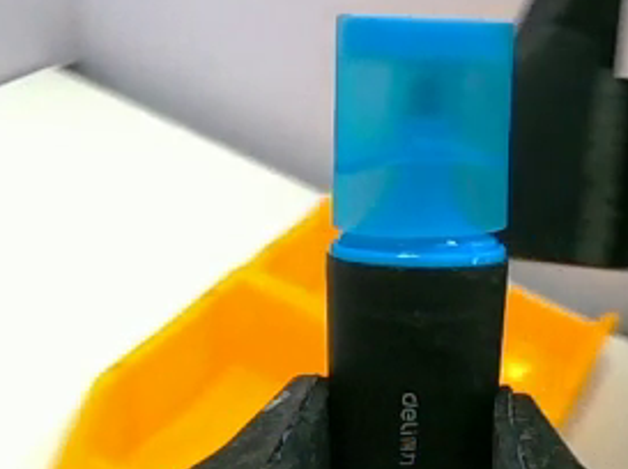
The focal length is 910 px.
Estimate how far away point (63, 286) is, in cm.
67.1
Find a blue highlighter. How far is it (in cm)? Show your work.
Location: (419, 196)
Endpoints: (329, 345), (499, 353)
Apparent span = √((499 - 329)² + (353 - 345)²) = 170 px
Actual span ≈ 2.6 cm
Depth = focal length · actual span / apparent span = 910 · 2.6 / 170 = 13.9 cm
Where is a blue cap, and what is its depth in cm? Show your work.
Location: (419, 81)
Endpoints: (418, 240), (426, 20)
Apparent span = √((426 - 418)² + (240 - 20)²) = 220 px
Actual span ≈ 3.1 cm
Depth = focal length · actual span / apparent span = 910 · 3.1 / 220 = 12.8 cm
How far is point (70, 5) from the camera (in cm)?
89.9
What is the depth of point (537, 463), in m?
0.109
